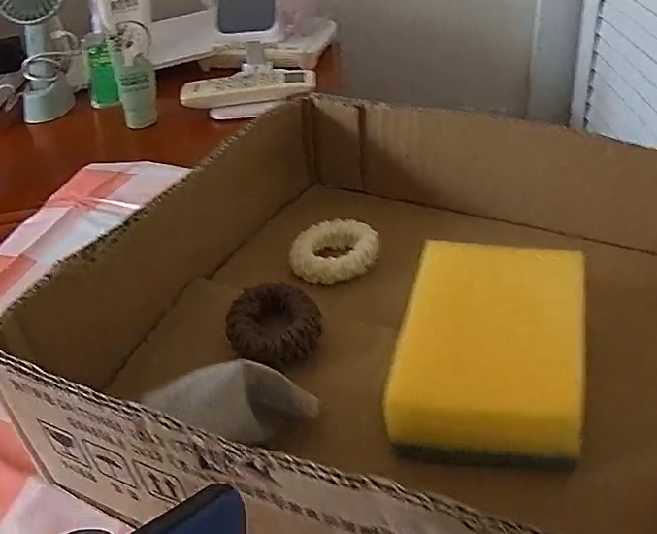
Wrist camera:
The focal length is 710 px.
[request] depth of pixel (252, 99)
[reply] ~28.2 in
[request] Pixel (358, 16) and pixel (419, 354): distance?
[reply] ~30.3 in
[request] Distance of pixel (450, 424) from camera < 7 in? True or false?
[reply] false
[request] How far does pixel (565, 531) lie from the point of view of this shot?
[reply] ~9.0 in
